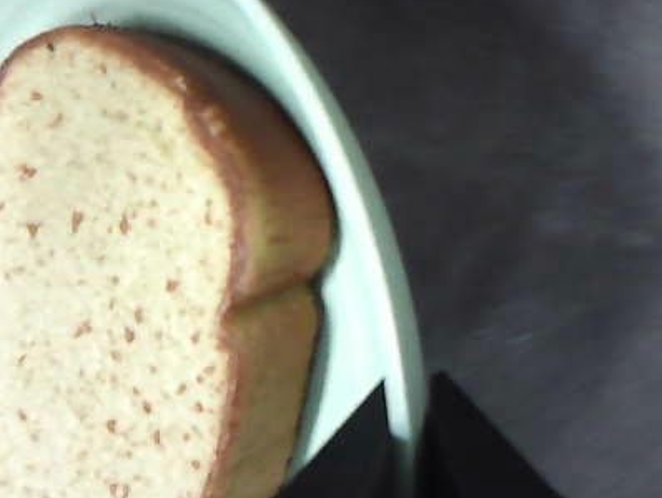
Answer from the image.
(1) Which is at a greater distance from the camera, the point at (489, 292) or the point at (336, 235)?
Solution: The point at (489, 292), it's more distant.
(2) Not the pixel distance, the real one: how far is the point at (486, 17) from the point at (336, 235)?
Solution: Estimated: 0.080 m.
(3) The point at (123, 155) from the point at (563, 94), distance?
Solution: Roughly 0.099 m.
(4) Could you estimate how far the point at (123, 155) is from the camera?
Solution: That's 0.138 m.
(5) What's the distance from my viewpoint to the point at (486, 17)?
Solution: Roughly 0.184 m.
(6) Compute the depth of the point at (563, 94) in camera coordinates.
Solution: Depth: 0.172 m.
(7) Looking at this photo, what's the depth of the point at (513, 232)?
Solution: 0.173 m, roughly.
